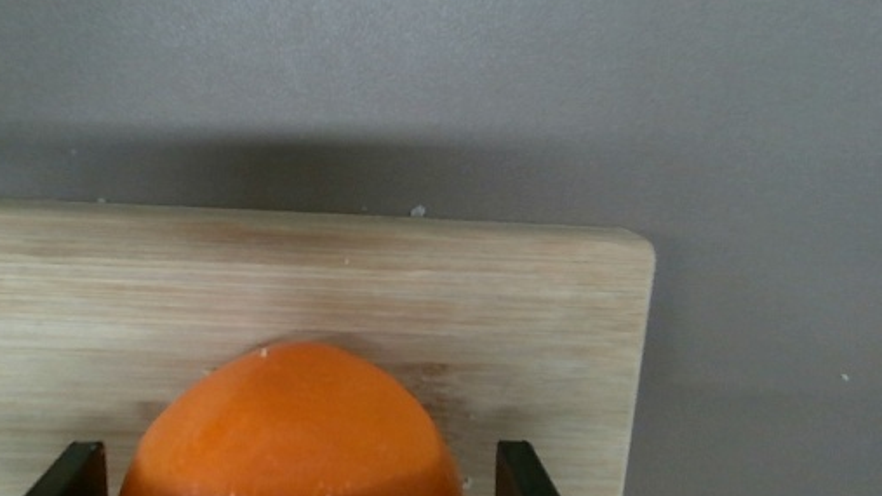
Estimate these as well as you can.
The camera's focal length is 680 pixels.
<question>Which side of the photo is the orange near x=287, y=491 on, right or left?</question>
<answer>left</answer>
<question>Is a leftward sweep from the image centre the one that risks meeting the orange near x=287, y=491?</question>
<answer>yes</answer>
